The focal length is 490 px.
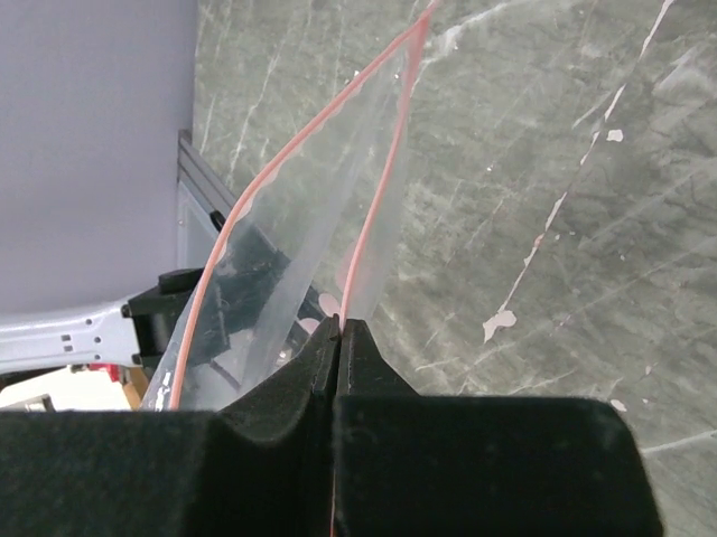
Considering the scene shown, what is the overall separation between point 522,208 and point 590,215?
1.62 inches

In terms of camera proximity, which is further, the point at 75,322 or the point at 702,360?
the point at 75,322

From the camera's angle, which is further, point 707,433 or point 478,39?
point 478,39

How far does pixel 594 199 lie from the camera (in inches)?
9.73

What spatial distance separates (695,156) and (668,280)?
58 millimetres

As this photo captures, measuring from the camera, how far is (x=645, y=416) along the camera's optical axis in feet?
0.819

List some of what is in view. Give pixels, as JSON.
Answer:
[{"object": "strip", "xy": [381, 185]}]

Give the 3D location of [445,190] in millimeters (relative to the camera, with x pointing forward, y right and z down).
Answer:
(325, 58, -52)

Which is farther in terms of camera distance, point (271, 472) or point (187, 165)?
point (187, 165)

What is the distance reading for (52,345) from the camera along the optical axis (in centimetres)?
45.0

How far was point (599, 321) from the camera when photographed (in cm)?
25.9

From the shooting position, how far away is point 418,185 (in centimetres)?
34.4

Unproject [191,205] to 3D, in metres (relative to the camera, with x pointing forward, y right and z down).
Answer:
(0.699, -0.240, -0.091)

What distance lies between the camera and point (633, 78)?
0.725 feet

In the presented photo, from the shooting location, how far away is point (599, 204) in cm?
24.6

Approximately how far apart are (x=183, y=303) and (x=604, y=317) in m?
0.341

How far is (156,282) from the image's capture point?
2.676ft

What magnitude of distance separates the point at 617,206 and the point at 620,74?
2.46 inches
